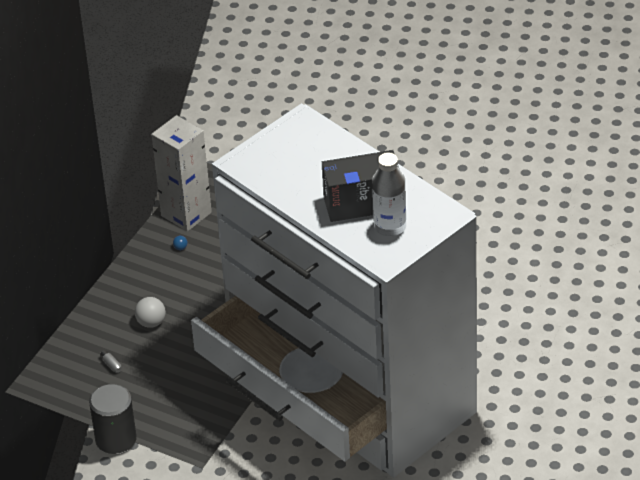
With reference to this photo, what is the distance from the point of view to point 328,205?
4257 millimetres

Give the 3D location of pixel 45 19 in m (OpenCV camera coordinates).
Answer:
(-0.580, -0.466, 5.438)

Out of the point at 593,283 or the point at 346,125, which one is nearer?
the point at 593,283

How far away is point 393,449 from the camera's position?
14.588ft

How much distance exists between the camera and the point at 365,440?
14.447 ft

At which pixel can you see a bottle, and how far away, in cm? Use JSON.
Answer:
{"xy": [389, 197], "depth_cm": 417.7}

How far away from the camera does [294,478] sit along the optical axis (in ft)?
14.78

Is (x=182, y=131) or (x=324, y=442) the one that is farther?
(x=182, y=131)

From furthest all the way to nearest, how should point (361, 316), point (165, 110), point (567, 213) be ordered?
1. point (165, 110)
2. point (567, 213)
3. point (361, 316)

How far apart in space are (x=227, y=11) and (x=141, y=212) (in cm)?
103.2

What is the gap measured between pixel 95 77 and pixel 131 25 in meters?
0.23

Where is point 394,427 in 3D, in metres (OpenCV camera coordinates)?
(0.128, 0.321, 4.411)

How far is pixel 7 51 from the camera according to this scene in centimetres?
516.0

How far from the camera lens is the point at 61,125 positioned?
18.522 ft

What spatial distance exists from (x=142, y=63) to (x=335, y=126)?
2.40m

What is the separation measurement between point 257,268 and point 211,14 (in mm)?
1142

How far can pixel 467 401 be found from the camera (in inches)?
179.27

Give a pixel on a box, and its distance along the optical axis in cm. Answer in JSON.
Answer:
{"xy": [181, 173], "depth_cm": 486.1}

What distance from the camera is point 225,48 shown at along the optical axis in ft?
17.59
